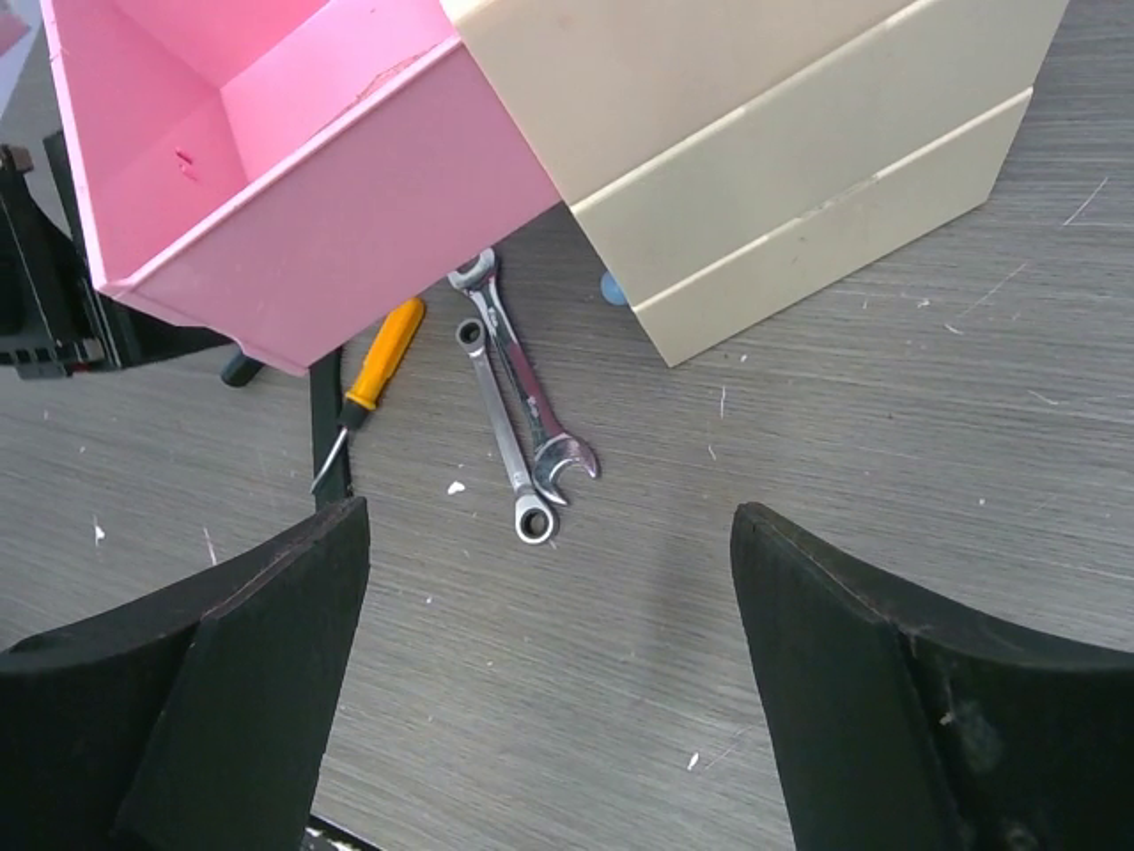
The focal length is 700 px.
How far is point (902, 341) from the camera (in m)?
0.328
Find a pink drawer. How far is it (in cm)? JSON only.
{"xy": [289, 163], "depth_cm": 16.5}
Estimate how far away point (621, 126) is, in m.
0.194
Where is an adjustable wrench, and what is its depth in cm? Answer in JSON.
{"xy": [534, 515], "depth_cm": 37.0}
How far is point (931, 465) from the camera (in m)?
0.312
